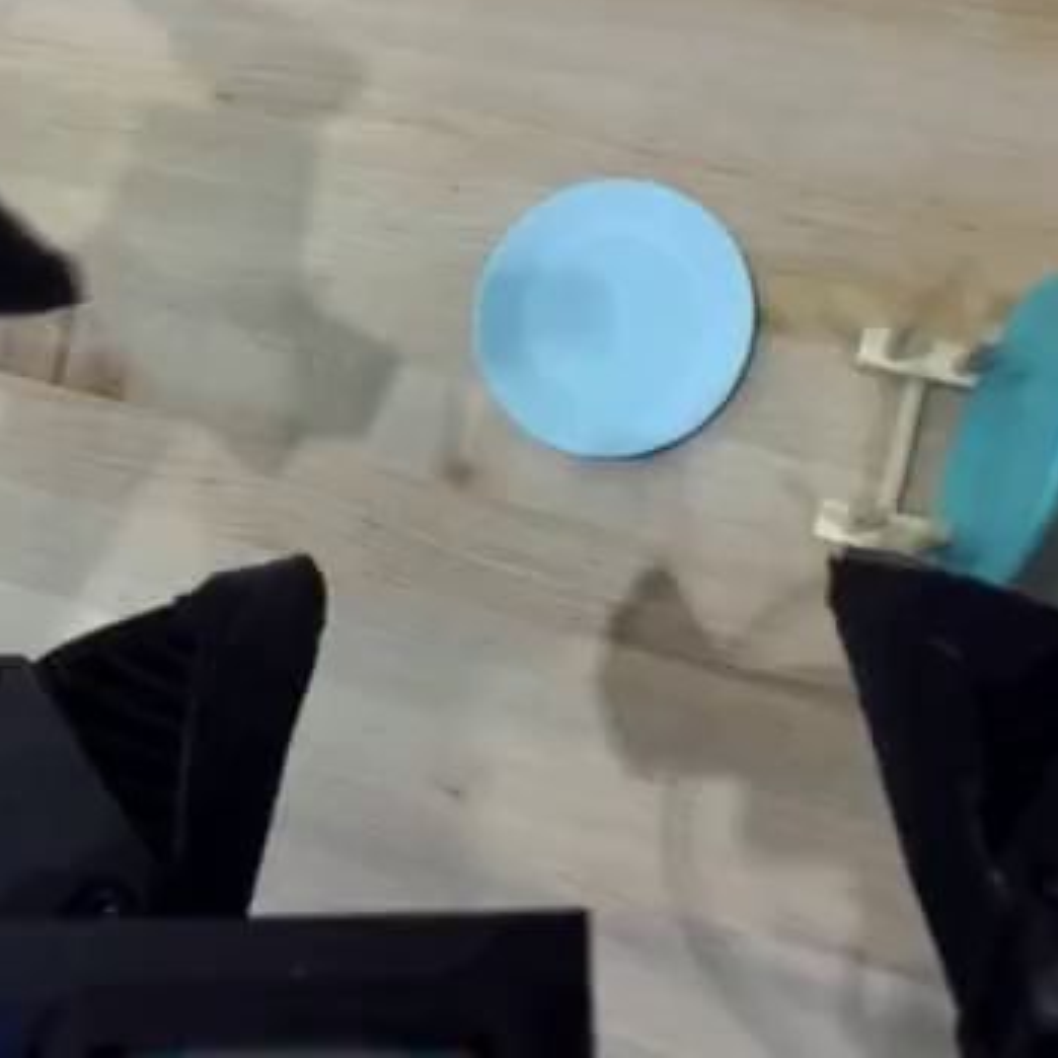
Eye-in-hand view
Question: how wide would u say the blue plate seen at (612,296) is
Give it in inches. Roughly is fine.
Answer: about 4 inches

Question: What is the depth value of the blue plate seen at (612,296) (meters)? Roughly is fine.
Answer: about 0.45 meters

